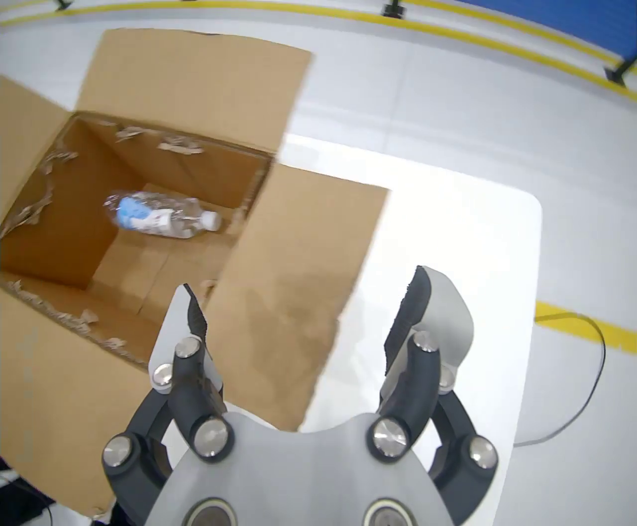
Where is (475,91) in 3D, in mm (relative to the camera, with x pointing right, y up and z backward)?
(895, 980, -1261)

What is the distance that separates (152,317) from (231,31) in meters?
2.011

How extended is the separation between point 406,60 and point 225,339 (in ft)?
5.985

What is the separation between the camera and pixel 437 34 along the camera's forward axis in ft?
4.485

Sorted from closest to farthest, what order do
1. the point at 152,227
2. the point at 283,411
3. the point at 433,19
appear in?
the point at 283,411 < the point at 152,227 < the point at 433,19

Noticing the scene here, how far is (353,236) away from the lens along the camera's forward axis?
0.213 metres

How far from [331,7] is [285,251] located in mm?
2144

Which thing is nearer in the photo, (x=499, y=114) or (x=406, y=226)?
(x=406, y=226)

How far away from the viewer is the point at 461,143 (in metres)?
1.187

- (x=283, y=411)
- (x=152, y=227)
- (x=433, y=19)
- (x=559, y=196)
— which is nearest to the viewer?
(x=283, y=411)

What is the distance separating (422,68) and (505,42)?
59.2 cm

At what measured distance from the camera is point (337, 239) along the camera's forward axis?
0.702 feet

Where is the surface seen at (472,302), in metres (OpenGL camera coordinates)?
(0.236, -0.055, -0.359)

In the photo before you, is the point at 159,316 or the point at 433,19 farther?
the point at 433,19

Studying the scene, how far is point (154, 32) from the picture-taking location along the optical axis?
0.276m

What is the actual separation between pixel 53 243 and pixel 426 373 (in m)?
0.486

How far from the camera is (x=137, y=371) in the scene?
20.1cm

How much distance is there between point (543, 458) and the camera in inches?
29.23

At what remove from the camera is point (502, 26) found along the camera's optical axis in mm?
1338

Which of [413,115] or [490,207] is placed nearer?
[490,207]

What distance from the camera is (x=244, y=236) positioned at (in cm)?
22.5

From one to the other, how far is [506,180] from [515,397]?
1196 mm

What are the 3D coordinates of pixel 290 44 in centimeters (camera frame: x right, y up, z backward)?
(-15.8, 139.1, -141.3)
